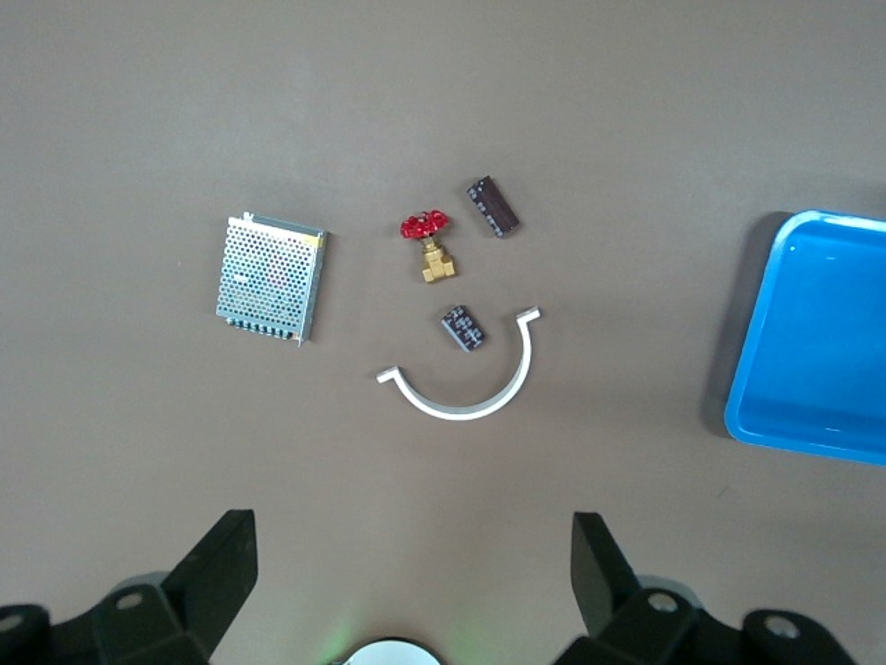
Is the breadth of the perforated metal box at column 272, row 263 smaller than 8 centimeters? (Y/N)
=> N.
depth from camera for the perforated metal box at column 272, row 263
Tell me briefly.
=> It's 58.7 centimeters away.
